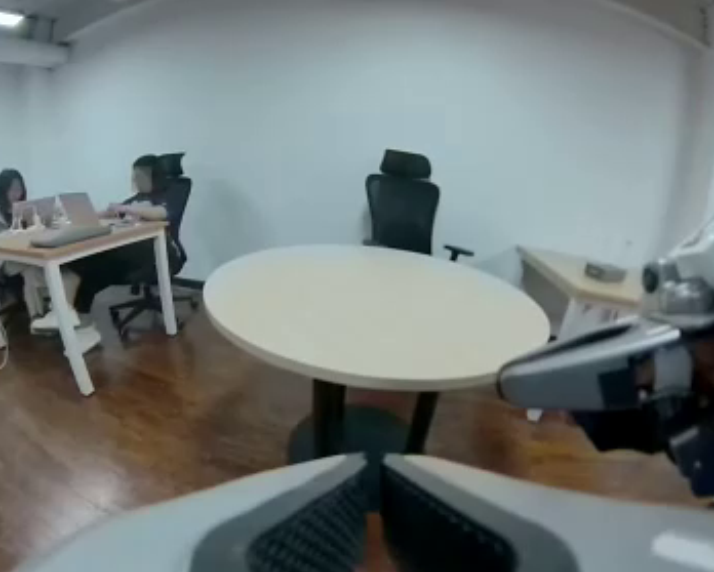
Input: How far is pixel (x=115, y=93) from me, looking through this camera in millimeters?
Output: 1819
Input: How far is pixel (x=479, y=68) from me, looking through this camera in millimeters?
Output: 1563
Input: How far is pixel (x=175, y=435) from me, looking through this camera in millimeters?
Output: 991
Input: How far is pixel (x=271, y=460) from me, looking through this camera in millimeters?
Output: 980
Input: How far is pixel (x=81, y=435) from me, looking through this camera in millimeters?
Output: 863
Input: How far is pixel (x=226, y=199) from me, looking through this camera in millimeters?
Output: 1997
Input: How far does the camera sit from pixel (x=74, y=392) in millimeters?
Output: 1058
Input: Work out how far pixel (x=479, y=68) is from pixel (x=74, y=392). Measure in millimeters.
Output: 2683
